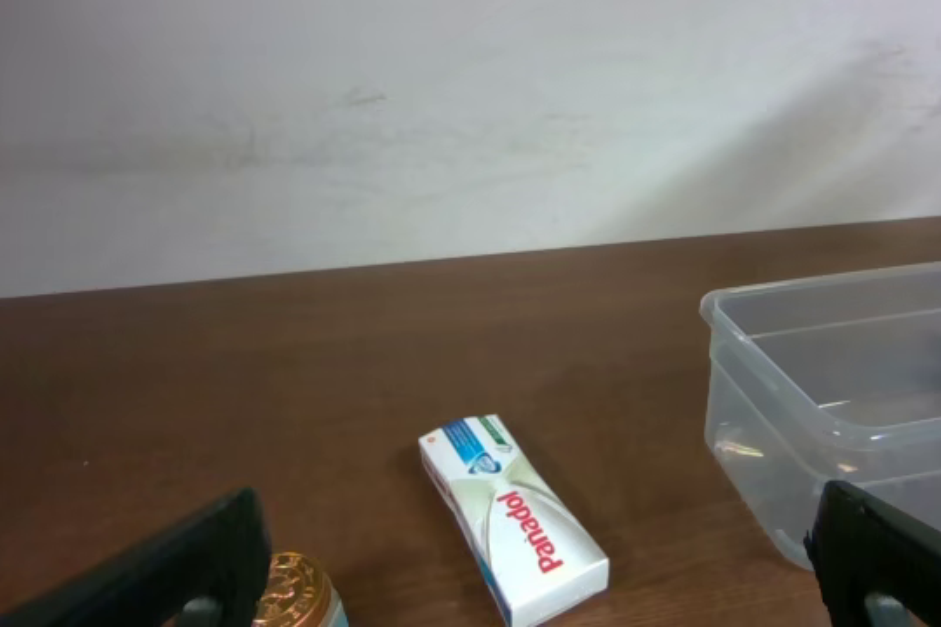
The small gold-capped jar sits six inches from the gripper's fingertips.
